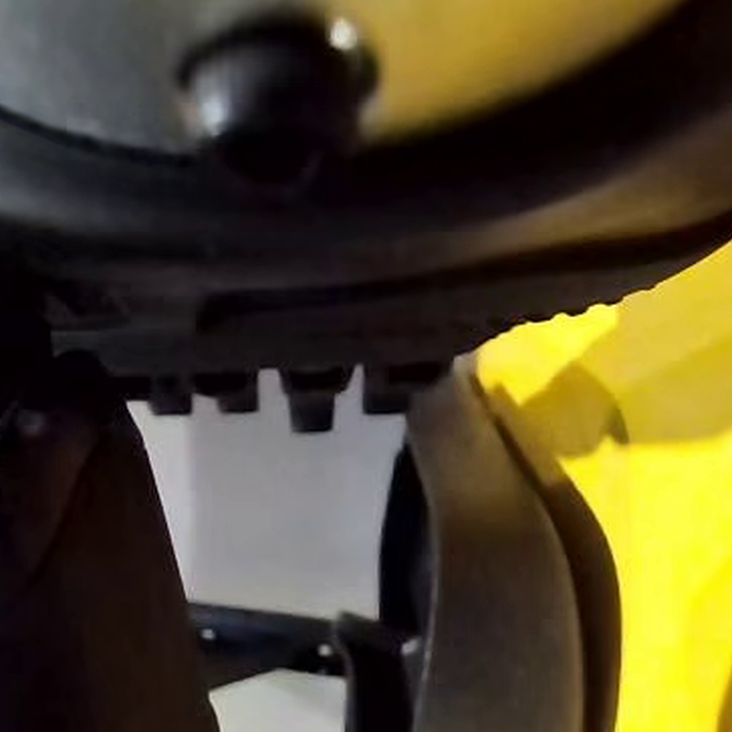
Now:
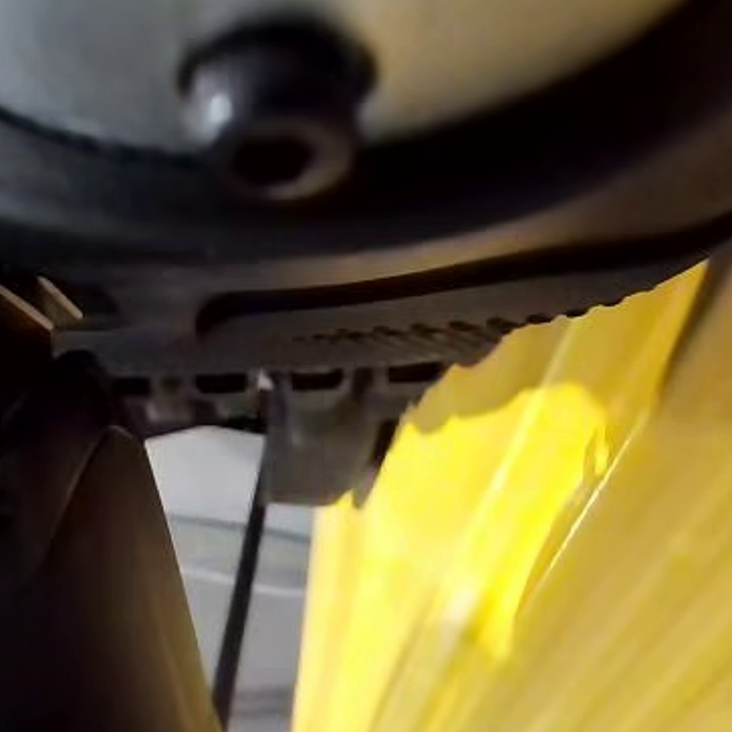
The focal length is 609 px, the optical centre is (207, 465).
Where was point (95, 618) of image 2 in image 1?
on the gripper
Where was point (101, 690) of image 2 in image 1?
on the gripper
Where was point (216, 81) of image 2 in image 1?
on the gripper
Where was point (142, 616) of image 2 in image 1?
on the gripper
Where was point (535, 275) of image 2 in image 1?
on the gripper
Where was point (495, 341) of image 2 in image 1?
on the gripper
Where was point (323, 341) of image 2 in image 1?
on the gripper
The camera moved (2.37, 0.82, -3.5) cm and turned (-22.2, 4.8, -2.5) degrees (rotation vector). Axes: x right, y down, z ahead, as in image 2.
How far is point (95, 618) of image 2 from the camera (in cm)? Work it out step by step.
Match in image 1: it moves with the camera, so can't triangulate
Estimated depth ≈ 6.6 cm
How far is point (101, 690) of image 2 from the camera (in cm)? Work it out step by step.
Match in image 1: it moves with the camera, so can't triangulate
Estimated depth ≈ 6.2 cm
